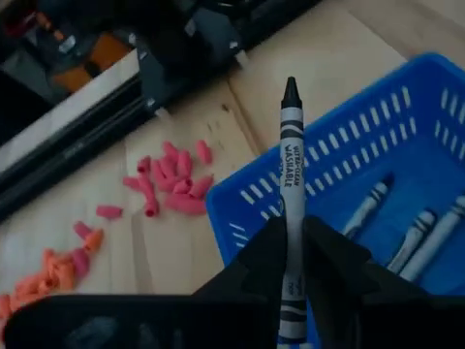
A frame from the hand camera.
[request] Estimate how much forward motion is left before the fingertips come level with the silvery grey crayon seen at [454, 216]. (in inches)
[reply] 2.2 in ahead.
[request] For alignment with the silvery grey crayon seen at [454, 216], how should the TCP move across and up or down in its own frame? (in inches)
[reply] The gripper should go 3.5 in to the right and 0.9 in down.
